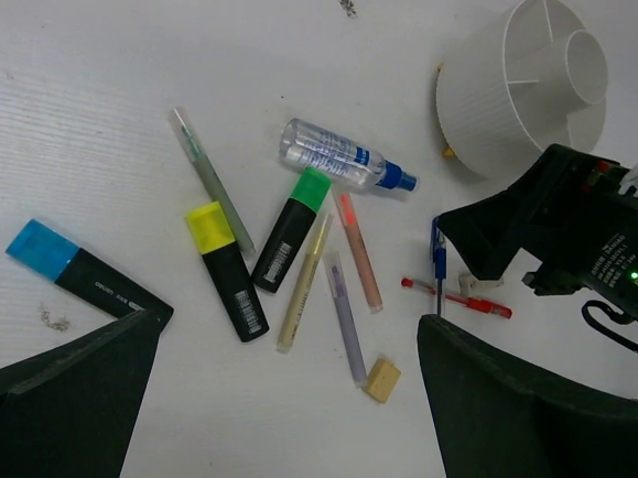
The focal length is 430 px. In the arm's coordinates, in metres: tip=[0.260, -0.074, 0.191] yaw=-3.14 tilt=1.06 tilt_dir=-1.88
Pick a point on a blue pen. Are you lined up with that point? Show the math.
Blue pen: at (439, 252)
Where the gripper would land, going straight down: (173, 314)
Gap right in the picture ≈ 0.243 m
Gap up in the picture ≈ 0.060 m
Picture right, in the arm's axes = (cos(yaw), sin(yaw)) = (cos(-3.14), sin(-3.14)) = (-1.000, -0.002)
Picture up, in the arm's axes = (-sin(yaw), cos(yaw)) = (0.002, -1.000)
Move = gap right × picture right + gap up × picture up = 0.243 × (-1.000, -0.002) + 0.060 × (0.002, -1.000) = (-0.243, -0.060) m
Target = tip + move = (0.260, -0.074) + (-0.243, -0.060) = (0.017, -0.134) m
Length of the move = √((-0.243)² + (-0.060)²) = 0.250 m
Lined up (within 0.02 m)? 0.250 ≥ 0.02, so no
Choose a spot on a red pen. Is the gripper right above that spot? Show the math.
Red pen: at (483, 305)
Where the gripper would land, going straight down: (173, 314)
Gap right in the picture ≈ 0.305 m
Gap up in the picture ≈ 0.010 m
Picture right, in the arm's axes = (cos(yaw), sin(yaw)) = (cos(-3.14), sin(-3.14)) = (-1.000, -0.002)
Picture up, in the arm's axes = (-sin(yaw), cos(yaw)) = (0.002, -1.000)
Move = gap right × picture right + gap up × picture up = 0.305 × (-1.000, -0.002) + 0.010 × (0.002, -1.000) = (-0.305, -0.011) m
Target = tip + move = (0.260, -0.074) + (-0.305, -0.011) = (-0.045, -0.085) m
Length of the move = √((-0.305)² + (-0.011)²) = 0.305 m
Lined up (within 0.02 m)? 0.305 ≥ 0.02, so no
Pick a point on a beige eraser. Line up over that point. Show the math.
Beige eraser: at (385, 375)
Where the gripper would land, going straight down: (173, 314)
Gap right in the picture ≈ 0.181 m
Gap up in the picture ≈ -0.051 m
Picture right, in the arm's axes = (cos(yaw), sin(yaw)) = (cos(-3.14), sin(-3.14)) = (-1.000, -0.002)
Picture up, in the arm's axes = (-sin(yaw), cos(yaw)) = (0.002, -1.000)
Move = gap right × picture right + gap up × picture up = 0.181 × (-1.000, -0.002) + (-0.051) × (0.002, -1.000) = (-0.181, 0.051) m
Target = tip + move = (0.260, -0.074) + (-0.181, 0.051) = (0.079, -0.023) m
Length of the move = √((-0.181)² + 0.051²) = 0.188 m
Lined up before moving (within 0.02 m)? 0.188 ≥ 0.02, so no
